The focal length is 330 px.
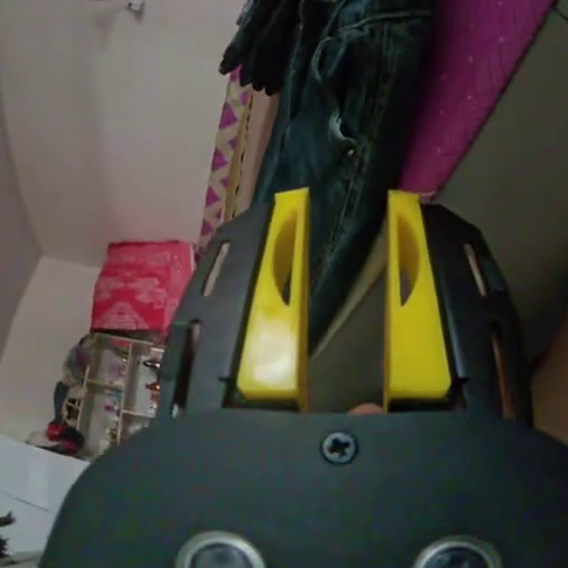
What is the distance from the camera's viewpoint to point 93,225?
290.2cm

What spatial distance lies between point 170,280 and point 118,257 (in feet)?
2.025

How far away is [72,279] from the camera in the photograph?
321.4cm

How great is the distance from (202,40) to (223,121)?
0.561 metres

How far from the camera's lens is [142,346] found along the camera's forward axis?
9.454ft

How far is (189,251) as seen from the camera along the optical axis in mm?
2997

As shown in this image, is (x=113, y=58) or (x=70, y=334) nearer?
(x=113, y=58)

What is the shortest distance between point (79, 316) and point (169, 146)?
1922 millimetres

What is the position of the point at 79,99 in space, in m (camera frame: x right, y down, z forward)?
(-1.496, -1.146, 1.903)

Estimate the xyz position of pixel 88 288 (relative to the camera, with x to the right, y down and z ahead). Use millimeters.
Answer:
(-1994, 141, 3206)

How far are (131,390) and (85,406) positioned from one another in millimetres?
437

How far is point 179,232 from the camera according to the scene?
2945mm

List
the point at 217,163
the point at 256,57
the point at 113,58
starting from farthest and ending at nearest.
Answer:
the point at 217,163
the point at 113,58
the point at 256,57

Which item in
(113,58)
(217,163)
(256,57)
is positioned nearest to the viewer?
(256,57)

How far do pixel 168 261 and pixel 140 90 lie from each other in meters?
1.496

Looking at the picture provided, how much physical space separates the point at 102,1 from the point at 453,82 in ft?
7.428

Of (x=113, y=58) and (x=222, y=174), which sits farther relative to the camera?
(x=222, y=174)

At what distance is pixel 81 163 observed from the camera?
2.352 meters

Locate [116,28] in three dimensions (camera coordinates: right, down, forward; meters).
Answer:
(-1.114, -1.417, 1.520)

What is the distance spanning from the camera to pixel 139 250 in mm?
3038

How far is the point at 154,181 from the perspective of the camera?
8.186 feet

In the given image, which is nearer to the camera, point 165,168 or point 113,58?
point 113,58

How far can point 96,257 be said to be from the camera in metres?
3.256
